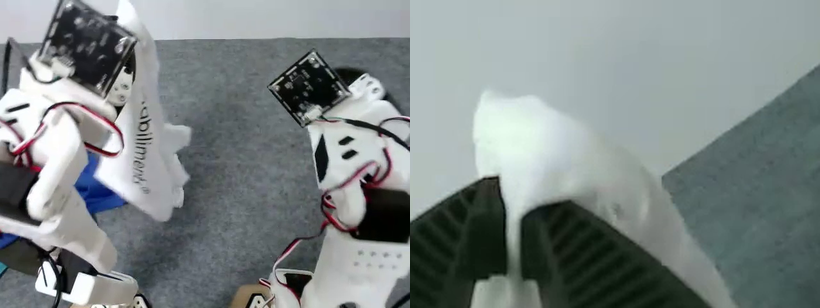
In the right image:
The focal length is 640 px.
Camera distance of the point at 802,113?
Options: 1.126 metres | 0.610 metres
0.610 metres
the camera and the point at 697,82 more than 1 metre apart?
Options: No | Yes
No
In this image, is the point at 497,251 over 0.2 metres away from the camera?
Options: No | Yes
No
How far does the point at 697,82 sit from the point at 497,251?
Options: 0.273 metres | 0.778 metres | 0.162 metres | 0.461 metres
0.461 metres
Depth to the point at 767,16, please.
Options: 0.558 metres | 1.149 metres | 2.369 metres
0.558 metres
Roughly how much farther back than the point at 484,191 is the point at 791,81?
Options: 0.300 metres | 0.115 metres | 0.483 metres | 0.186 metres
0.483 metres
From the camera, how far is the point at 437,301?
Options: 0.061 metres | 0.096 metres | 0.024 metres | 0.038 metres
0.096 metres
